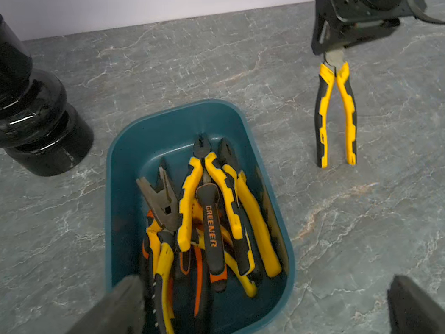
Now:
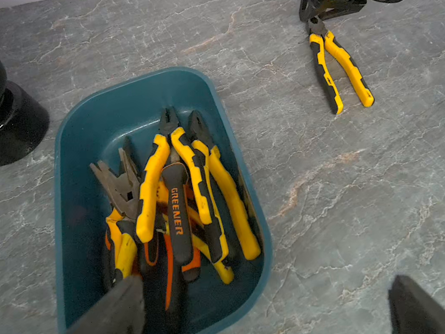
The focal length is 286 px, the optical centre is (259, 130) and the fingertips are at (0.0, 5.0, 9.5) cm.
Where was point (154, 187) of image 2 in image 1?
[190, 204]
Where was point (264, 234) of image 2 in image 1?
[288, 253]
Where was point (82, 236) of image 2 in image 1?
[122, 244]
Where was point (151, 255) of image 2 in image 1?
[184, 264]
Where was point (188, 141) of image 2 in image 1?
[219, 165]
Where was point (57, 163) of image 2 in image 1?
[104, 177]
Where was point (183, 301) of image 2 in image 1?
[210, 310]
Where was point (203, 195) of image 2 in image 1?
[235, 213]
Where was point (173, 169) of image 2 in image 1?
[207, 189]
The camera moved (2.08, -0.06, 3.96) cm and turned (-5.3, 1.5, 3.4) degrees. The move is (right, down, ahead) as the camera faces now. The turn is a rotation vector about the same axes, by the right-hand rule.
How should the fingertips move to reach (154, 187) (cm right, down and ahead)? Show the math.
Match in image 1: (190, 204)
Lens distortion: small
Corrected for the turn = (190, 204) rotated by (5.3, -1.5, -3.4) degrees = (187, 181)
Disparity in x = 187 - 154 = 33 px
Pixels from centre = 187 - 259 = -72 px
Depth = (focal length * move right - pixels from centre * move ahead) / disparity = (286 * 2.08 - (-72) * 3.96) / 33 = (594.88 - (-285.12)) / 33 = 880 / 33 = 26.7 cm
Right of the camera: about -9.8 cm
Down from the camera: about 5.0 cm
Offset = (right, down, depth) - fingertips = (-9.8, 5.0, 26.7) - (0.0, 5.0, 9.5) = (-9.8, 0.0, 17.2) cm
Would closing now pinch that exact spot? no
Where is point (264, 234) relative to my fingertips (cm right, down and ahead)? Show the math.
Match in image 1: (288, 253)
Lens distortion: small
Corrected for the turn = (288, 253) rotated by (5.3, -1.5, -3.4) degrees = (286, 221)
Disparity in x = 286 - 264 = 22 px
Pixels from centre = 286 - 259 = 27 px
Depth = (focal length * move right - pixels from centre * move ahead) / disparity = (286 * 2.08 - 27 * 3.96) / 22 = (594.88 - 106.92) / 22 = 487.96 / 22 = 22.2 cm
Right of the camera: about 0.4 cm
Down from the camera: about 7.6 cm
Offset = (right, down, depth) - fingertips = (0.4, 7.6, 22.2) - (0.0, 5.0, 9.5) = (0.4, 2.6, 12.7) cm
Would closing now pinch that exact spot? no
